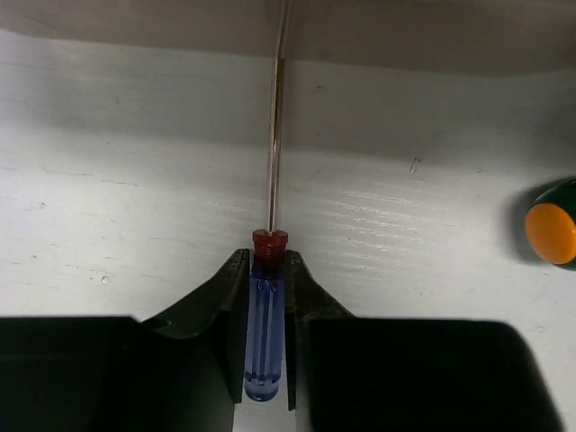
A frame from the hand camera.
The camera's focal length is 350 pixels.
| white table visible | yes |
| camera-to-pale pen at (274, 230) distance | no pale pen in this image |
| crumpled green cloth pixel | not in frame |
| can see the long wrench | no |
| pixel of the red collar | (269, 243) |
